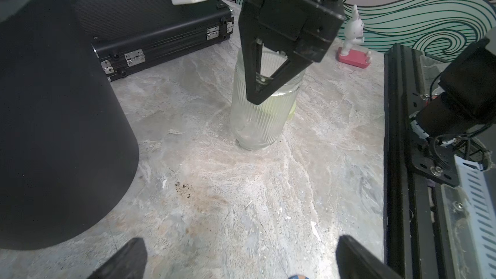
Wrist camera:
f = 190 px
To line up with the jar, the gripper must shift right.
Your fingertips get to the black case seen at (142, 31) if you move the hand 18 cm left, 8 cm up and 33 cm forward.
In the pointing direction, the distance still to close between the jaws and the jar is 17 cm.
